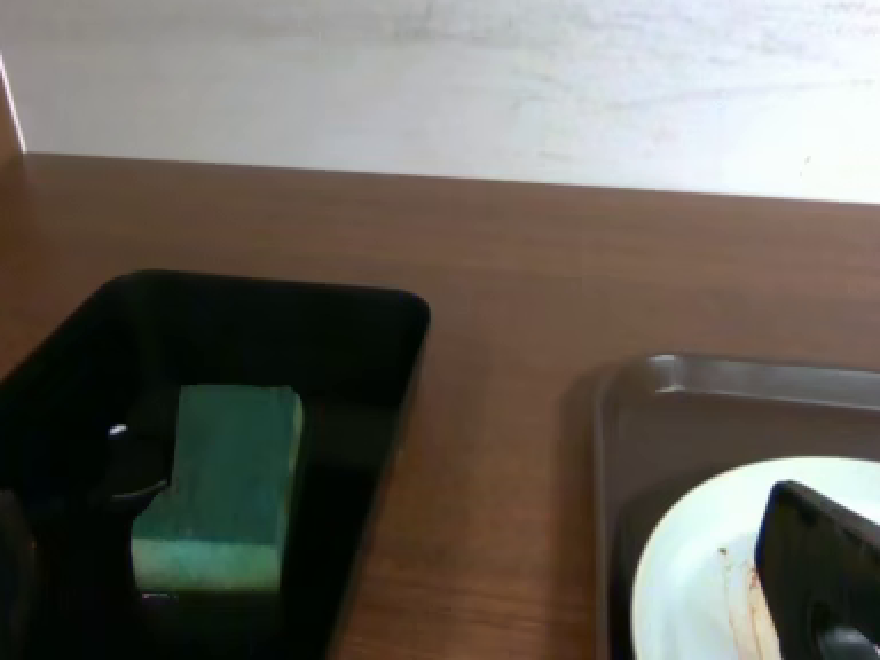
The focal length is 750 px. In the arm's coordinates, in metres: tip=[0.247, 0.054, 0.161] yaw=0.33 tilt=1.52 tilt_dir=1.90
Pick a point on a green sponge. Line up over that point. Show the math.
Green sponge: pixel (207, 541)
Where the gripper would land: below the image
Offset right in the image ≈ -0.073 m
Offset up in the image ≈ 0.119 m
Image right, in the arm's axes = (cos(yaw), sin(yaw)) = (cos(0.33), sin(0.33)) = (0.946, 0.324)
Image up, in the arm's axes = (-sin(yaw), cos(yaw)) = (-0.324, 0.946)
Move = offset right * image right + offset up * image up = -0.073 * (0.946, 0.324) + 0.119 * (-0.324, 0.946) = (-0.108, 0.089) m
Goal = tip + move = (0.247, 0.054) + (-0.108, 0.089) = (0.139, 0.143) m
Distance to move = sqrt((-0.108)^2 + 0.089^2) = 0.140 m
Lined up before moving (within 0.02 m)? 0.140 >= 0.02, so no
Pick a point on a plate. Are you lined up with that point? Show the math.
Plate: pixel (702, 619)
Where the gripper would land: below the image
Offset right in the image ≈ 0.104 m
Offset up in the image ≈ 0.104 m
Image right, in the arm's axes = (cos(yaw), sin(yaw)) = (cos(0.33), sin(0.33)) = (0.946, 0.324)
Image up, in the arm's axes = (-sin(yaw), cos(yaw)) = (-0.324, 0.946)
Move = offset right * image right + offset up * image up = 0.104 * (0.946, 0.324) + 0.104 * (-0.324, 0.946) = (0.065, 0.132) m
Goal = tip + move = (0.247, 0.054) + (0.065, 0.132) = (0.312, 0.186) m
Distance to move = sqrt(0.065^2 + 0.132^2) = 0.147 m
Lined up (within 0.02 m)? 0.147 >= 0.02, so no
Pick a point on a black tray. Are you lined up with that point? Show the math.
Black tray: pixel (173, 331)
Where the gripper would land: below the image
Offset right in the image ≈ -0.132 m
Offset up in the image ≈ 0.282 m
Image right, in the arm's axes = (cos(yaw), sin(yaw)) = (cos(0.33), sin(0.33)) = (0.946, 0.324)
Image up, in the arm's axes = (-sin(yaw), cos(yaw)) = (-0.324, 0.946)
Move = offset right * image right + offset up * image up = -0.132 * (0.946, 0.324) + 0.282 * (-0.324, 0.946) = (-0.216, 0.224) m
Goal = tip + move = (0.247, 0.054) + (-0.216, 0.224) = (0.031, 0.278) m
Distance to move = sqrt((-0.216)^2 + 0.224^2) = 0.311 m
Lined up (within 0.02 m)? 0.311 >= 0.02, so no
